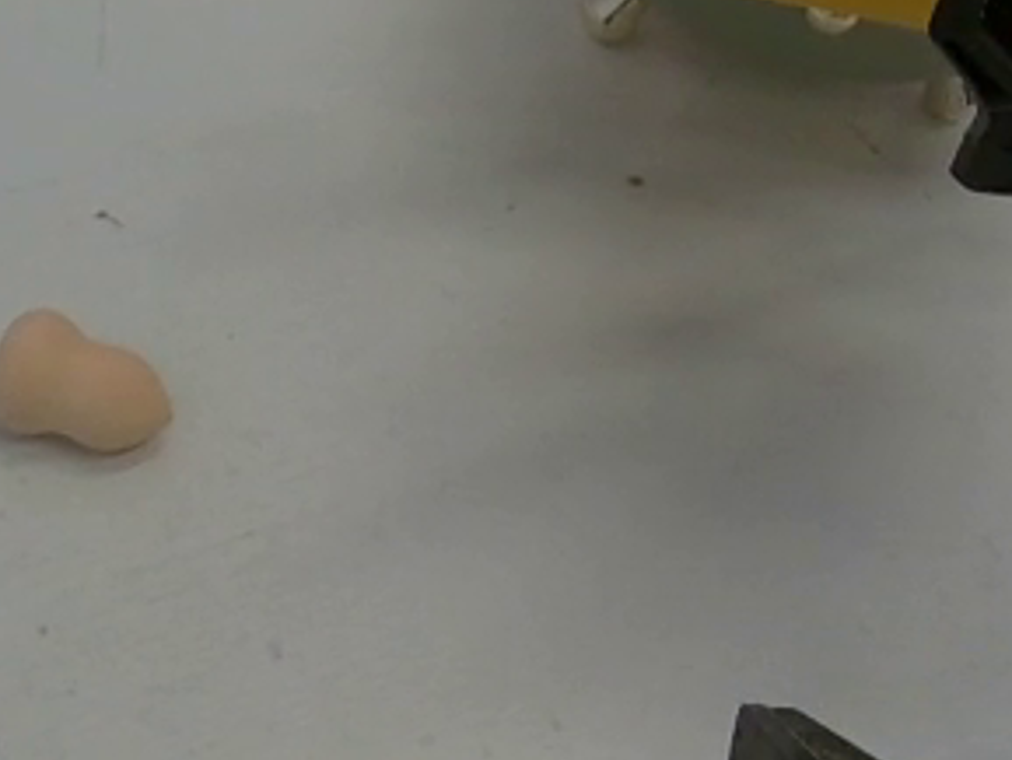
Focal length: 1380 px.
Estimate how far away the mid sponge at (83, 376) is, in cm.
42.1
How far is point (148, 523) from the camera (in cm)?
43.5
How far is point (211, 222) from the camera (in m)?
0.50
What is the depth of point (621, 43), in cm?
58.2
